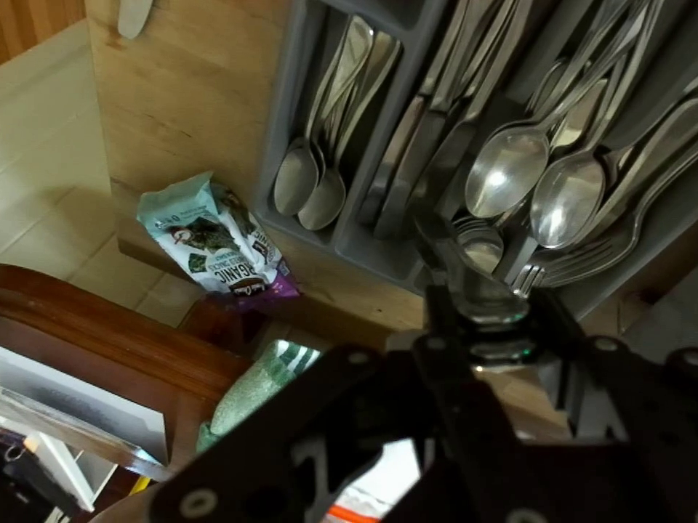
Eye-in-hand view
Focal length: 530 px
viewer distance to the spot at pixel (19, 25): 168.0 cm.
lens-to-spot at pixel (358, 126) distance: 36.0 cm.
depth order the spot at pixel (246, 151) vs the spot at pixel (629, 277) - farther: The spot at pixel (246, 151).
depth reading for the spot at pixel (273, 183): 40.7 cm.
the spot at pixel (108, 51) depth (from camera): 40.9 cm.
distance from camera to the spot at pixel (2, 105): 75.4 cm.
